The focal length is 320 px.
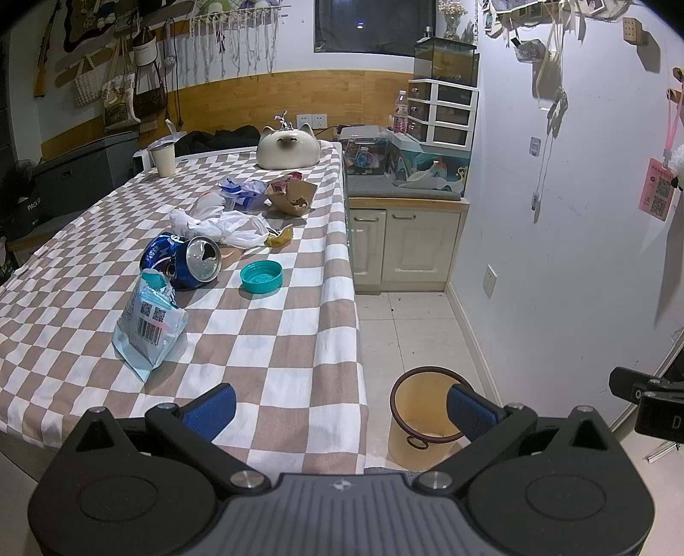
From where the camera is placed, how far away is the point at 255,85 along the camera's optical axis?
1407mm

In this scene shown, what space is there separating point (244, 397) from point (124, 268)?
0.34 metres

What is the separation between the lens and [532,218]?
81.1cm

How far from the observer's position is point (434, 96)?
1.02 meters

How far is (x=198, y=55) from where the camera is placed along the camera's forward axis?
4.065ft

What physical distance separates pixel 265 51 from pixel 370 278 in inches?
55.82

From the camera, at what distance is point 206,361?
271 mm

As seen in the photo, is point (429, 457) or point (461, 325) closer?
point (429, 457)

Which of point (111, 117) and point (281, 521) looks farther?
point (111, 117)

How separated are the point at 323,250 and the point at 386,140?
1.18 m

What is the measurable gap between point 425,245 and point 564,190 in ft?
2.72

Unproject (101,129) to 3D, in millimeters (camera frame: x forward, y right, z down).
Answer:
(1370, -1551, -1183)

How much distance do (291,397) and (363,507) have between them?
0.658 feet

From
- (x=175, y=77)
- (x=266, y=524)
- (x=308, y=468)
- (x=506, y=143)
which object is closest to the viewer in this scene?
(x=266, y=524)

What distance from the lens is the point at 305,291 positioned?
1.161 feet

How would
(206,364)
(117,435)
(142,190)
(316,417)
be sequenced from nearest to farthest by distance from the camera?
(117,435) < (316,417) < (206,364) < (142,190)

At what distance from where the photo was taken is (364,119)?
155.5 centimetres

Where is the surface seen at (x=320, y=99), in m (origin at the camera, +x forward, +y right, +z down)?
(1.481, -0.112, -1.174)

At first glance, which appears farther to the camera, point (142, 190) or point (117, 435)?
point (142, 190)

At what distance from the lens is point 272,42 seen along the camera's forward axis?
4.118 ft

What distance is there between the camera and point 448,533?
44mm

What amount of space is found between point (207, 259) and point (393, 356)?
104.6cm

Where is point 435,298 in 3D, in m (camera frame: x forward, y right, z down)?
(1.600, 0.489, -0.070)
